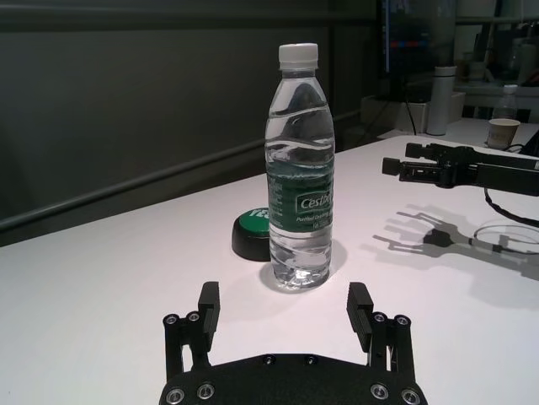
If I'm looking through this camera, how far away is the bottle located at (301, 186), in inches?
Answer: 11.5 inches
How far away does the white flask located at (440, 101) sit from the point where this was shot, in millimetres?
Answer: 1083 millimetres
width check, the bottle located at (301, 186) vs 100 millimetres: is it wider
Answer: no
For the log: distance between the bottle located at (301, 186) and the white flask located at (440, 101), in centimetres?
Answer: 101.1 centimetres
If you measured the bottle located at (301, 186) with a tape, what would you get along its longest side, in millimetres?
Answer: 231 millimetres
